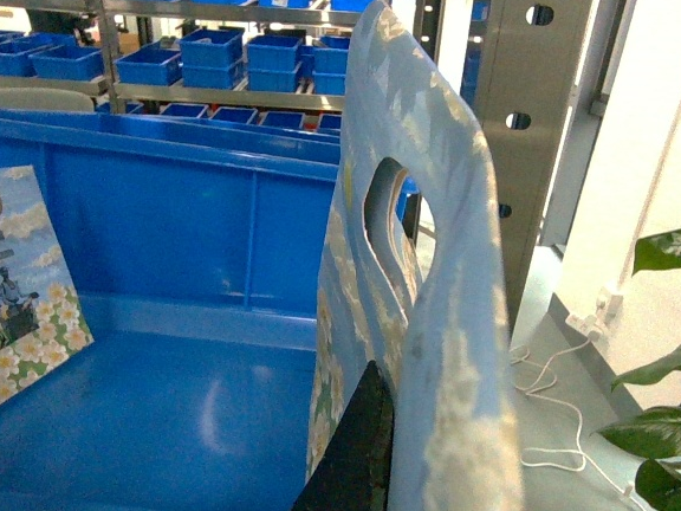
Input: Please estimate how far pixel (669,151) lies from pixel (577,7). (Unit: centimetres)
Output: 112.7 cm.
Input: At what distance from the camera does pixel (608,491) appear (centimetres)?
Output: 130.0 cm.
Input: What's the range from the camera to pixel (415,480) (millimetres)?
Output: 62 mm.
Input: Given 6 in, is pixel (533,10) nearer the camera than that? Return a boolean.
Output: False
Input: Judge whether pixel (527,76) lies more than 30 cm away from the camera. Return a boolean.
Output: False
